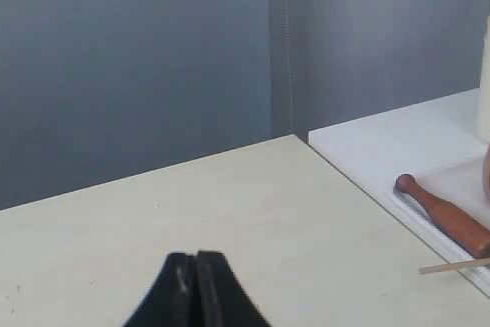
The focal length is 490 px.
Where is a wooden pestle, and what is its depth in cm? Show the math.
Location: (447, 214)
Edges: (439, 228), (456, 206)
Apparent span = √((456 − 439)² + (228 − 206)²) = 28 px
Actual span ≈ 3.0 cm
Depth = focal length × actual span / apparent span = 490 × 3.0 / 28 = 52.5 cm
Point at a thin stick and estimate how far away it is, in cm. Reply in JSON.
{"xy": [473, 262], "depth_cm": 48.8}
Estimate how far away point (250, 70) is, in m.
1.039
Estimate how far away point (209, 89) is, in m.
1.023
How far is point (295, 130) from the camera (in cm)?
115.5
